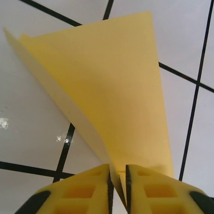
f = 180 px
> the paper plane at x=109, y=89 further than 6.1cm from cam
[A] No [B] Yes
B
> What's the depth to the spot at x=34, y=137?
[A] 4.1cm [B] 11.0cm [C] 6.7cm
B
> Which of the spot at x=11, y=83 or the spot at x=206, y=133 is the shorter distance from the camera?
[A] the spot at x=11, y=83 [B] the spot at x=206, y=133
A
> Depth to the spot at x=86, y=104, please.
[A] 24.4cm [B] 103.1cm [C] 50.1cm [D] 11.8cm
D
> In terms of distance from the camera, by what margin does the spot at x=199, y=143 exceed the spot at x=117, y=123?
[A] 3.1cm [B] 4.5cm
A
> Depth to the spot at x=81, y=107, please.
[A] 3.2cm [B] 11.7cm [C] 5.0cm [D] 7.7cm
B
